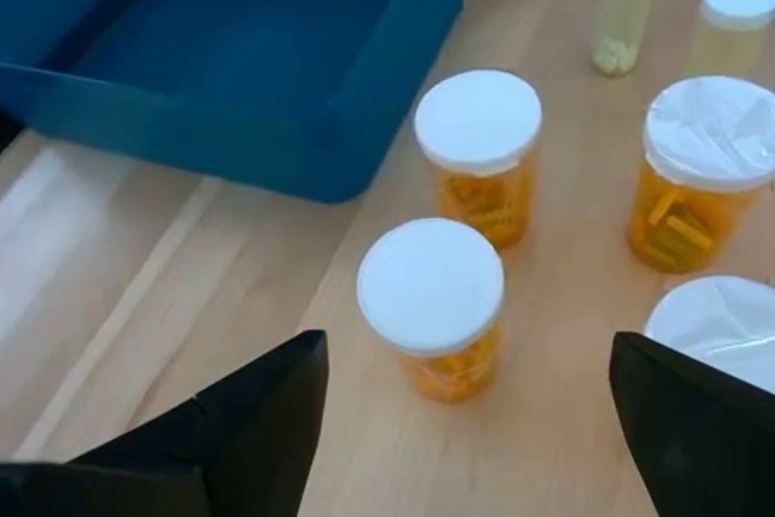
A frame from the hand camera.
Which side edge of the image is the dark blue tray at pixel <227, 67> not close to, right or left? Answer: Right.
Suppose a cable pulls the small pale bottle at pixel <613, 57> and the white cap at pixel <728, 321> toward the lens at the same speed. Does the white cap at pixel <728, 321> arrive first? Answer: Yes.
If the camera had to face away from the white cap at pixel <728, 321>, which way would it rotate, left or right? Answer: Left.
